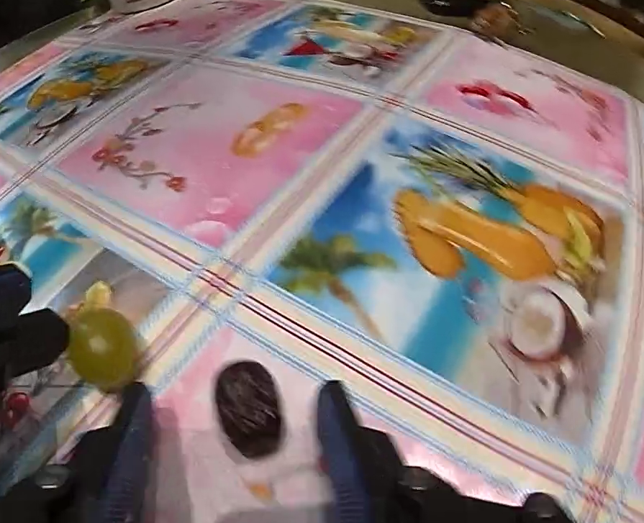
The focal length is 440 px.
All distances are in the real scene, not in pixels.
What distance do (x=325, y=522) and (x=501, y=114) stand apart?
0.726 ft

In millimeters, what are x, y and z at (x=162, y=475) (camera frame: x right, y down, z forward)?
(-44, 63, 112)

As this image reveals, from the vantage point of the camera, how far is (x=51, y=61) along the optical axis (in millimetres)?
320

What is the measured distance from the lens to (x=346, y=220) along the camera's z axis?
0.176 metres

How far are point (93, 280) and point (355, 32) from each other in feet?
0.859

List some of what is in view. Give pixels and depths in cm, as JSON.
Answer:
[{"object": "date", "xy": [248, 408], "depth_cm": 11.2}]

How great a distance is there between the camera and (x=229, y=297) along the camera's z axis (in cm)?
15.3

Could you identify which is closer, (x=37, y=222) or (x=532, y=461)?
(x=532, y=461)

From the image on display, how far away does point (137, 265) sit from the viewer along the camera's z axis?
0.162m

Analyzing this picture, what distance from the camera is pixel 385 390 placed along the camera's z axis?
0.431ft

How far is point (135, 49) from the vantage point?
307mm

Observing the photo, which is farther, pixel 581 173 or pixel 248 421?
pixel 581 173

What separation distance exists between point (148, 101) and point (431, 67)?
0.182m

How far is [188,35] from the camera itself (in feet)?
1.039

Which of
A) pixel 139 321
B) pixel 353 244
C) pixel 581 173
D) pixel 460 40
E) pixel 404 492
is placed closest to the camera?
pixel 404 492

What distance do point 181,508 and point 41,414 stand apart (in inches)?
2.39

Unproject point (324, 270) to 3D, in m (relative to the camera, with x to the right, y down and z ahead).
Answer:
(0.001, 0.003, 0.160)

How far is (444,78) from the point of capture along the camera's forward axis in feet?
0.837
